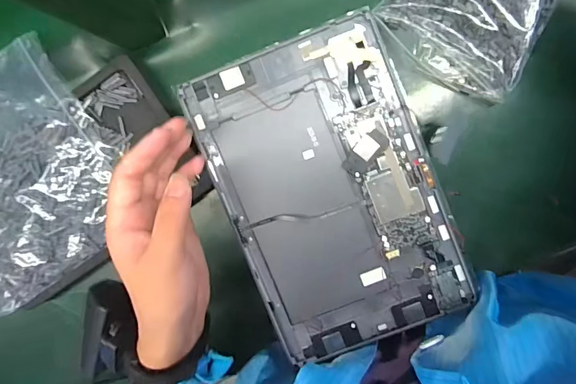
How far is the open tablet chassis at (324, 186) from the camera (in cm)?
32.8
